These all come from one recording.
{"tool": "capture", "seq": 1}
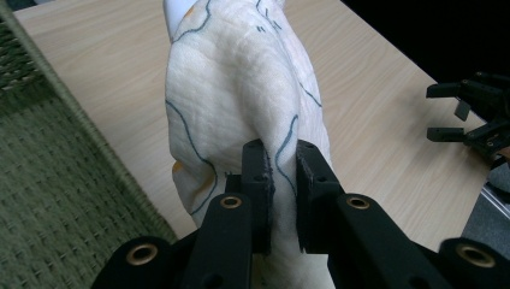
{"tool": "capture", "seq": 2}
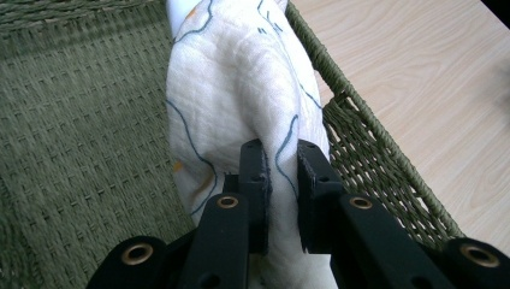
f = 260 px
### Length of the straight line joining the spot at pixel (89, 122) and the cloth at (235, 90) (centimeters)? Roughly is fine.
21 cm

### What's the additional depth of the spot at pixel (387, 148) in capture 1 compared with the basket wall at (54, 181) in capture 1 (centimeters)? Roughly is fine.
13 cm

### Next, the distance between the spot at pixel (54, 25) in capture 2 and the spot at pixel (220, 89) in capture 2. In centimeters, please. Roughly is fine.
28 cm

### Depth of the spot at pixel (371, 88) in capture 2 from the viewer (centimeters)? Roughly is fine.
35 cm

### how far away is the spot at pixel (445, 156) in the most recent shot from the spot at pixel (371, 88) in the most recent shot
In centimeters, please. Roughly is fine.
13 cm

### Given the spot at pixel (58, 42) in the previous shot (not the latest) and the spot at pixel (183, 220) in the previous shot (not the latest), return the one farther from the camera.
the spot at pixel (58, 42) in the previous shot (not the latest)

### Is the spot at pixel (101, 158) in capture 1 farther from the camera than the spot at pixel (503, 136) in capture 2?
no

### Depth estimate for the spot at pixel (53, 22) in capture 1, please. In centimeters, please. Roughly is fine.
34 cm

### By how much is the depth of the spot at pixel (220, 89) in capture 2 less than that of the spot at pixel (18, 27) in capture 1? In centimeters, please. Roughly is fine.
8 cm

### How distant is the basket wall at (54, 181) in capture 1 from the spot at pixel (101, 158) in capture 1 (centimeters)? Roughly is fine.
4 cm

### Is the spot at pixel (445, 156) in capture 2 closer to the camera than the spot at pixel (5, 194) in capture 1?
no

